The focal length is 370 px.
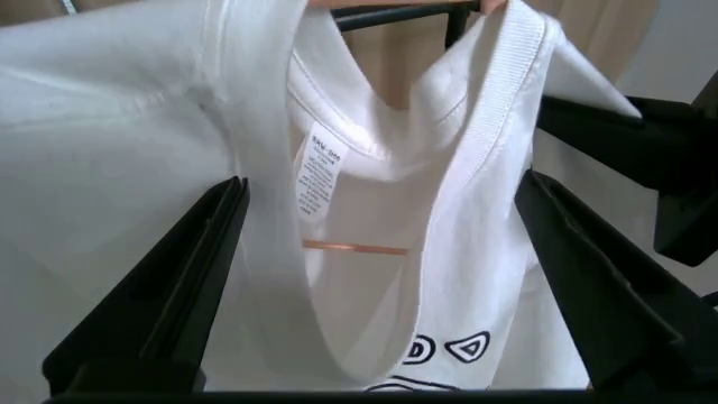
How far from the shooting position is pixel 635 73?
826mm

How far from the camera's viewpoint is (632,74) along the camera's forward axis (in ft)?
2.732
